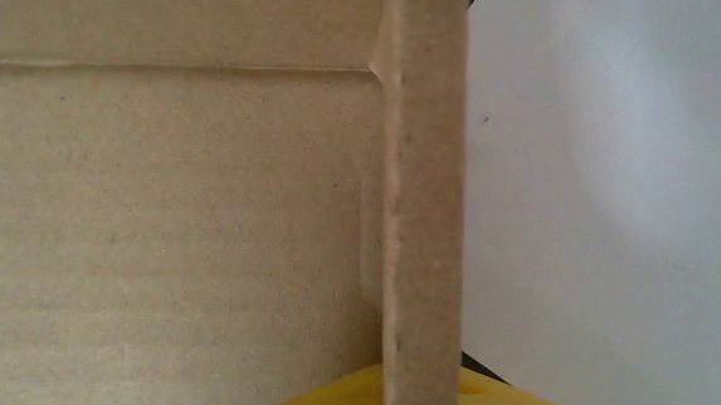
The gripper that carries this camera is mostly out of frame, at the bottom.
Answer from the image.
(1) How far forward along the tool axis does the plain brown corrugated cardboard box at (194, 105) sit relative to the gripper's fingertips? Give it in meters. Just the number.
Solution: 0.028
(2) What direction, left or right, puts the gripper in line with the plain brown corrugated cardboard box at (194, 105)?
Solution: left
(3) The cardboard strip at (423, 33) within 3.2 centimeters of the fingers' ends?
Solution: Nope
